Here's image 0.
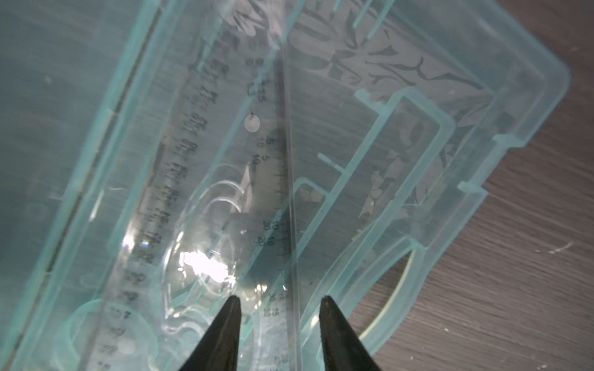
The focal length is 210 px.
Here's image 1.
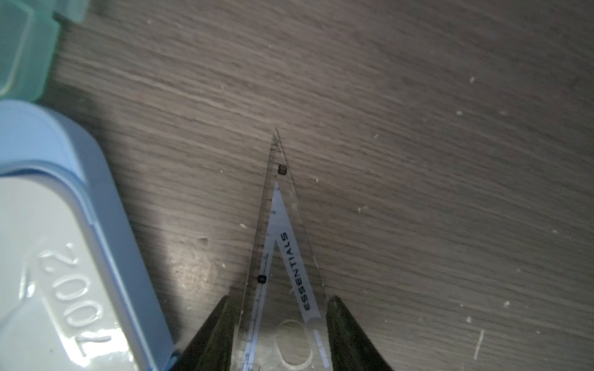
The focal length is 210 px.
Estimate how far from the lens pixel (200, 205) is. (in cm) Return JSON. {"result_cm": 9}
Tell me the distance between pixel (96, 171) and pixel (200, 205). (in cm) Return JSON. {"result_cm": 4}
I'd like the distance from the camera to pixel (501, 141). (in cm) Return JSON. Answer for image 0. {"result_cm": 10}
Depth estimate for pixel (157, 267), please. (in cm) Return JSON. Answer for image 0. {"result_cm": 11}
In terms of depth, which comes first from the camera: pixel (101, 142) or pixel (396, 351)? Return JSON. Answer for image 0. {"result": "pixel (101, 142)"}
